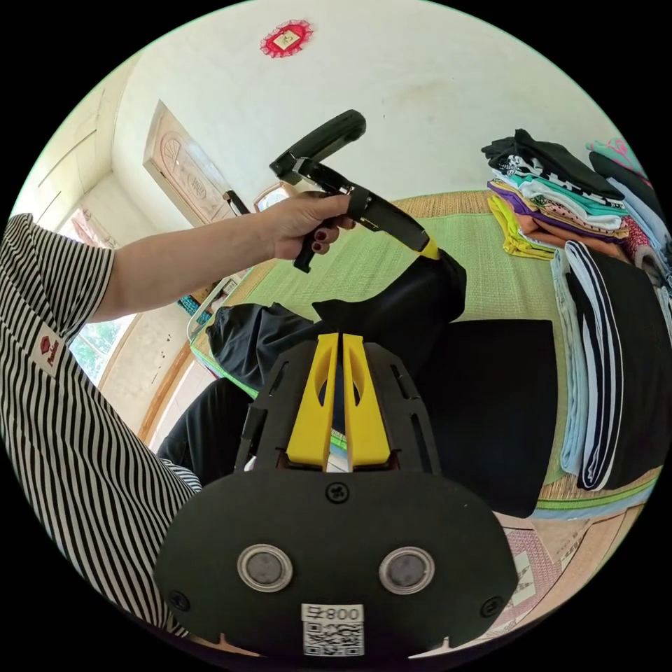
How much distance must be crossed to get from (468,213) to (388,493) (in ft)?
2.678

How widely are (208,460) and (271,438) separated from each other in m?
0.444

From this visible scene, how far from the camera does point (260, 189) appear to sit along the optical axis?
967mm

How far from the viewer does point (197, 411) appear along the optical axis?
428mm

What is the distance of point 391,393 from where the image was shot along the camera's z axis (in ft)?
0.264

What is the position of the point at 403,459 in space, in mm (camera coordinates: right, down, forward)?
(22, 40, 57)

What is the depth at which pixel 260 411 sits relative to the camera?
72mm

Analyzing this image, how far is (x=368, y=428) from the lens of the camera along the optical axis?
0.222 ft

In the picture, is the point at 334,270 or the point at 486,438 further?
the point at 334,270

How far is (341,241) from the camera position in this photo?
29.39 inches

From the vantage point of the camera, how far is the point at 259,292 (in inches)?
32.16

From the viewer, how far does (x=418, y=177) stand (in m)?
0.663

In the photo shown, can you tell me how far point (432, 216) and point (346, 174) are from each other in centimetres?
51.4

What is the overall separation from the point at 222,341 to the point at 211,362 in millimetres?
112

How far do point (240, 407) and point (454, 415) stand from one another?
0.519 meters

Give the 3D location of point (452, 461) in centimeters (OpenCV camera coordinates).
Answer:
(14.8, 15.7, 20.2)

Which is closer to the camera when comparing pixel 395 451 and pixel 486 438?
pixel 395 451

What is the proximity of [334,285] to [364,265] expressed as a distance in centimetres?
11.1

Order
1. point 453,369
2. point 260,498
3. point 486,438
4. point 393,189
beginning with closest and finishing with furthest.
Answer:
point 260,498, point 486,438, point 453,369, point 393,189

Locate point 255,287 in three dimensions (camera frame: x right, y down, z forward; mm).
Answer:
(-406, -257, 894)

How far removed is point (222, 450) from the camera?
0.381m

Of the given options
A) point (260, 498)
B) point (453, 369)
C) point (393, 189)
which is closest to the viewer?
point (260, 498)

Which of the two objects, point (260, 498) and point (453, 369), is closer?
point (260, 498)
